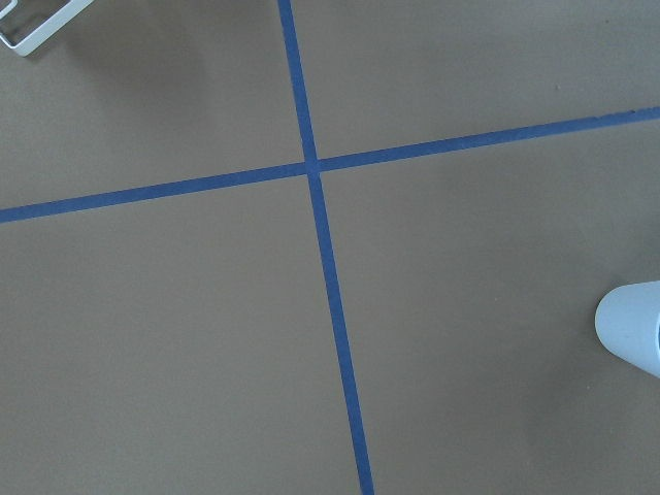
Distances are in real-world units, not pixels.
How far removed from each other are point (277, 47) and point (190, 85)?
0.07m

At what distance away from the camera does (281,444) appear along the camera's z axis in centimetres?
36.3

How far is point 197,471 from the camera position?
35.9cm

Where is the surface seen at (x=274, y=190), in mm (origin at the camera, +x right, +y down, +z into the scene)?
(-43, -46, 370)

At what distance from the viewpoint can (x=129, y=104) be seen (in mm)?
367

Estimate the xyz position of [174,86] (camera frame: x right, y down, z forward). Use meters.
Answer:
(-0.120, -0.126, 0.369)

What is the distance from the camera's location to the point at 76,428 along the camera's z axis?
0.36 m

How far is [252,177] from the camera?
0.37 meters

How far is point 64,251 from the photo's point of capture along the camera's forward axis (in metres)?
0.36

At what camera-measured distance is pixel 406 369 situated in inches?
14.57

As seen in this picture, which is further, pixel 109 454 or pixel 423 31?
pixel 423 31

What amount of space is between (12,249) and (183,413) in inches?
6.98

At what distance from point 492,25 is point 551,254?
0.620 feet

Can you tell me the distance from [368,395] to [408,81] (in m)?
0.25

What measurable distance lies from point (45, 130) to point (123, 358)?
0.18 m

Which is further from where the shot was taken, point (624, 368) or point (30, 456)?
point (624, 368)

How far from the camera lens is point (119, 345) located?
1.180 feet

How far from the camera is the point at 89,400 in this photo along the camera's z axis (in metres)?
0.36

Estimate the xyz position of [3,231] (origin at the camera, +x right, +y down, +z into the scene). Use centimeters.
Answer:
(-24.5, -1.4, 35.8)

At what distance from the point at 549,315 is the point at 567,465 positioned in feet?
0.39
